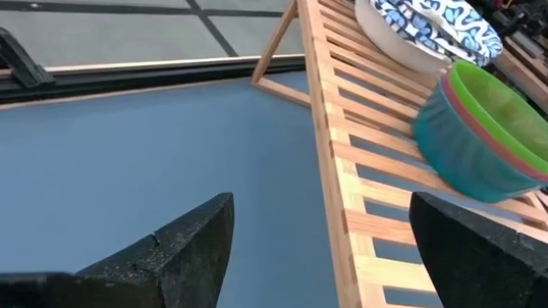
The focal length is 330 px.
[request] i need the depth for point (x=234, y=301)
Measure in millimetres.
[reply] 303
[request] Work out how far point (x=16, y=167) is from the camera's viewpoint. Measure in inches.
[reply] 11.4
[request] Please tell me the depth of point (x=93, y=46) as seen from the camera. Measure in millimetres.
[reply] 1528
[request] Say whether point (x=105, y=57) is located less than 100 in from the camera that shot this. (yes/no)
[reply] yes
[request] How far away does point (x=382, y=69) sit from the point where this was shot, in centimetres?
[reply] 34.4
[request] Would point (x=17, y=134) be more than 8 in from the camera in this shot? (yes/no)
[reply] yes
